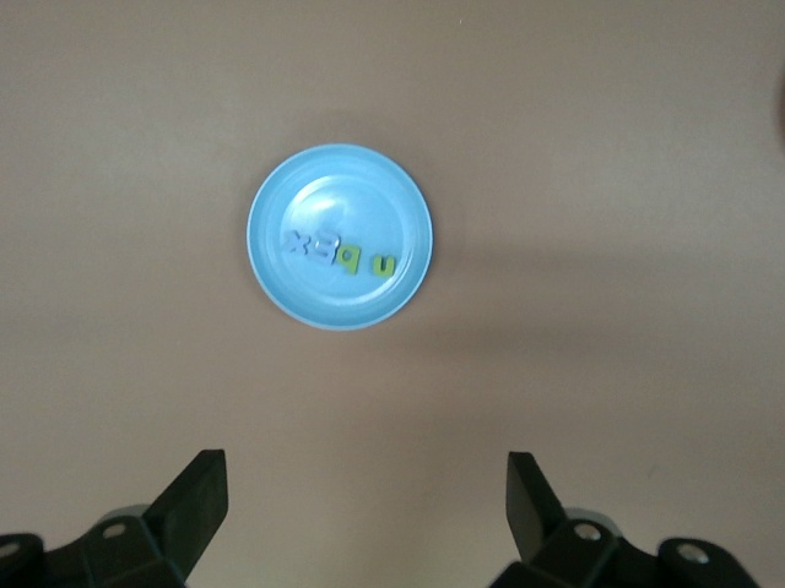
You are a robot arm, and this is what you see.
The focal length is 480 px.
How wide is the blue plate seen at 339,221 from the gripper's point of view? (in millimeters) about 198 mm
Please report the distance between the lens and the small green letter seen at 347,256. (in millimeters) about 537 mm
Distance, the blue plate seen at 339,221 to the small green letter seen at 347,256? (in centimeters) about 4 cm
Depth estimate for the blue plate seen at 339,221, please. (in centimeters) about 53 cm
